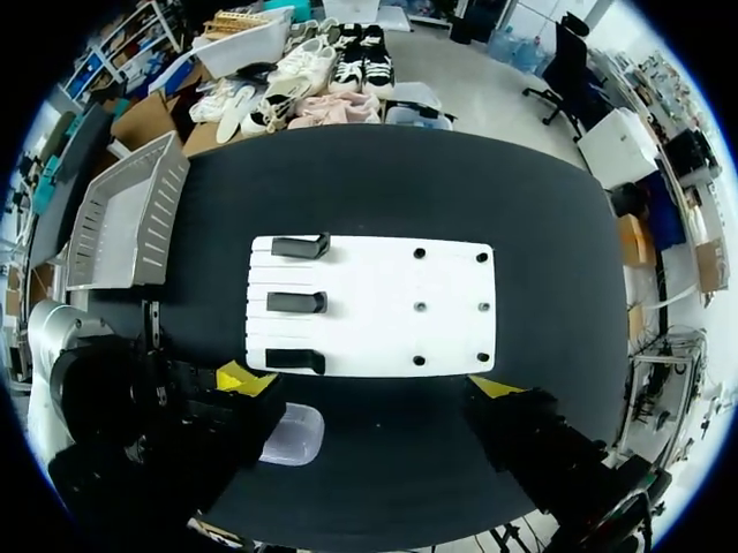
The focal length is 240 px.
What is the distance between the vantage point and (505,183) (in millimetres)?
306

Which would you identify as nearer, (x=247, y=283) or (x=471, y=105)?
(x=247, y=283)

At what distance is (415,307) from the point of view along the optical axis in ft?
0.865

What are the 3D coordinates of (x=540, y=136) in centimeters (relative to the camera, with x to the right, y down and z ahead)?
(126.1, -116.4, 125.2)

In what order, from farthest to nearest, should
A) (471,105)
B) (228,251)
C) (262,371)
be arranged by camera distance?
(471,105) → (228,251) → (262,371)

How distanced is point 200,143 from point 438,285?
870 mm

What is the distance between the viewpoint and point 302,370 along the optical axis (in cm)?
25.7

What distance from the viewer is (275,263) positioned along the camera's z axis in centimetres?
26.7

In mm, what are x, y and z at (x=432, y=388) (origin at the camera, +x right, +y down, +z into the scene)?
(70, 118, 266)

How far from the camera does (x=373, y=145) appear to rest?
302 millimetres

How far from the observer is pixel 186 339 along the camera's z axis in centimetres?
25.7

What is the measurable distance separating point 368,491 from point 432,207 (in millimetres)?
392

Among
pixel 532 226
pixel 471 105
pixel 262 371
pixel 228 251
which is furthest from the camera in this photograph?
pixel 471 105

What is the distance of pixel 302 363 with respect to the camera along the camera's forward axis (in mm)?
238

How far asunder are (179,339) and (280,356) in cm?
17.8

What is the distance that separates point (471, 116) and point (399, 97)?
1.621 feet

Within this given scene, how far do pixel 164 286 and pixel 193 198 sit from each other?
0.142 metres

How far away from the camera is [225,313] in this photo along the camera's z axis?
0.868 ft

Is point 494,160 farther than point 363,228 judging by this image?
Yes

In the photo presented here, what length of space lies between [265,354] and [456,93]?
6.334ft

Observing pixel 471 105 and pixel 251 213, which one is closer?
pixel 251 213

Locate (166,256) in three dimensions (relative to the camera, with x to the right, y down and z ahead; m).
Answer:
(-0.313, -0.050, 0.266)

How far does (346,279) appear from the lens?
0.269 meters
